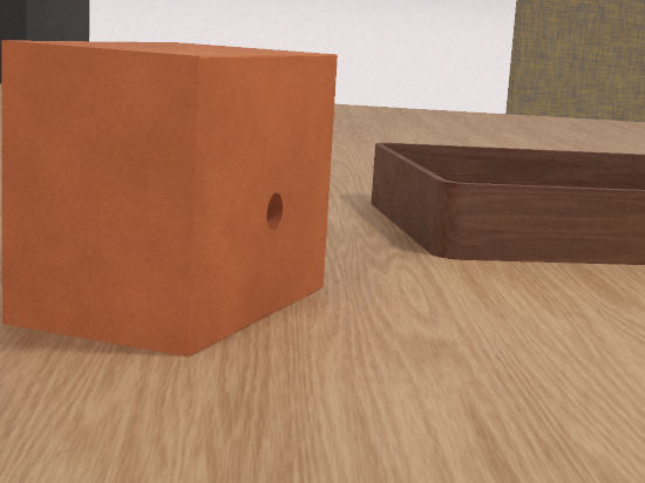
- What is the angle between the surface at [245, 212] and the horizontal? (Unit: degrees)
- 90°
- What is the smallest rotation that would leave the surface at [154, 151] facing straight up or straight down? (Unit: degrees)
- 90°
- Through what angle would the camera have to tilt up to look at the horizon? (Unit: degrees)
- 11°
